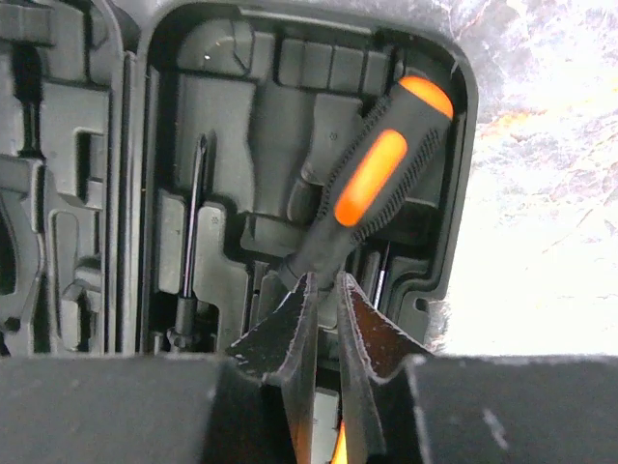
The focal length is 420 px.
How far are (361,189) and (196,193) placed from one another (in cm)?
8.0

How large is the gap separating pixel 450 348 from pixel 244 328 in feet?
0.34

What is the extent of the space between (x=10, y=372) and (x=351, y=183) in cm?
13.7

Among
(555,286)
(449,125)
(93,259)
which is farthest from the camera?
(93,259)

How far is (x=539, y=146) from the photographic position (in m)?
0.18

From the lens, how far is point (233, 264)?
0.20 m

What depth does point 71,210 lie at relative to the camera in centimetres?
21.3

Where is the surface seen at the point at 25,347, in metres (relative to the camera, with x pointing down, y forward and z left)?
(0.063, 0.235, 0.155)

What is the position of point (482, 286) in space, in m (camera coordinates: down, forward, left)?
(0.027, 0.200, -0.086)

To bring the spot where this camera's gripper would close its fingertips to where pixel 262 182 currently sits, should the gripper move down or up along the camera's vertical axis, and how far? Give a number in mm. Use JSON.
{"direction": "up", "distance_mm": 40}

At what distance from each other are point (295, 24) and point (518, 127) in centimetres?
10.7

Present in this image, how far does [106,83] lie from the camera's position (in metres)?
0.20

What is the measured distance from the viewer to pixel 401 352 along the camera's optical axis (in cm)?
7.8

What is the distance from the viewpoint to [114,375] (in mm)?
34

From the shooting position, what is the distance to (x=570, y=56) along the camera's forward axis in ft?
0.56

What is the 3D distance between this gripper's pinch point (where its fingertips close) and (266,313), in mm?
59

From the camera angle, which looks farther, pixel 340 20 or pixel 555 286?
pixel 555 286

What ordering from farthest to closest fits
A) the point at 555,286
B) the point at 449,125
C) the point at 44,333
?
1. the point at 44,333
2. the point at 555,286
3. the point at 449,125

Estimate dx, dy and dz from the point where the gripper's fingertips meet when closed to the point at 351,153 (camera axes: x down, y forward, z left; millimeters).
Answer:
(-50, 19, -11)

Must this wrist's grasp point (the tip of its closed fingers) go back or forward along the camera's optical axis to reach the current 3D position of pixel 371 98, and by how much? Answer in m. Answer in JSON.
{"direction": "forward", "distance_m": 0.031}

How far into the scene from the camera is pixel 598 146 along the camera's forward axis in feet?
0.57

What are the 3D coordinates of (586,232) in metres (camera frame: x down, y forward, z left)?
(0.000, 0.183, -0.127)

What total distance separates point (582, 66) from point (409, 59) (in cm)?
7.3

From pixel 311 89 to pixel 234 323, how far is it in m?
0.11

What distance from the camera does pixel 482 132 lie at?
0.18 m

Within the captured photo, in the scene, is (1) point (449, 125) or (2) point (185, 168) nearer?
(1) point (449, 125)

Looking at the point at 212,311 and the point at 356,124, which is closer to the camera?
the point at 356,124
